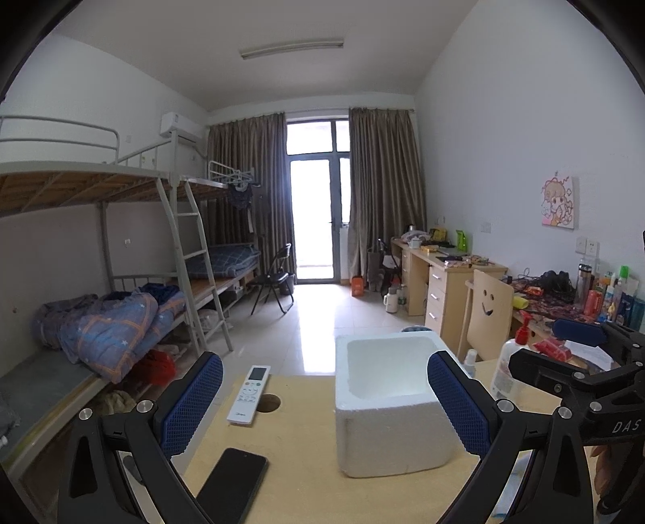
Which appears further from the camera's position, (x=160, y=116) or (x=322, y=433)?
(x=160, y=116)

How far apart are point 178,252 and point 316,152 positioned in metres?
2.791

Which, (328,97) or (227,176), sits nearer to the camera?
(227,176)

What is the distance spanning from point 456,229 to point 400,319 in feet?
3.846

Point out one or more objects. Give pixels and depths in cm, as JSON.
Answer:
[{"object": "wooden table", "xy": [298, 483], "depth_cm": 27.2}, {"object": "white remote", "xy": [248, 393], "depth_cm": 45.5}, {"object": "black phone", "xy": [234, 483], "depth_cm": 25.2}, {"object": "white foam box", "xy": [387, 419], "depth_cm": 23.8}]

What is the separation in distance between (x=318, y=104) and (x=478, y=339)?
375.8cm

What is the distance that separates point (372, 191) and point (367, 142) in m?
0.758

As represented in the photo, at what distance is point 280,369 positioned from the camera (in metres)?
1.766

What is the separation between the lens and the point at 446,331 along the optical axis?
5.478ft

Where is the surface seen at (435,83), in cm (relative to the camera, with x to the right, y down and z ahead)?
(139.4, -248.8, 214.9)

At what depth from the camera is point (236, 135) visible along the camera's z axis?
3.240m

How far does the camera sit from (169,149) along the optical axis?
8.024ft

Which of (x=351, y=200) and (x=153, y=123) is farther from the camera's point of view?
(x=351, y=200)

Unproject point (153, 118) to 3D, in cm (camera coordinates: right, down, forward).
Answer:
(-209.2, -198.7, 199.5)

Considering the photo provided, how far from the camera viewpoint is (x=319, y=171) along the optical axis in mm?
3526

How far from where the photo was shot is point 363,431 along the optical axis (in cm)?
24.4

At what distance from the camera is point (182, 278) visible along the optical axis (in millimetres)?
1519

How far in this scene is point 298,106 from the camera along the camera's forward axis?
3.151m
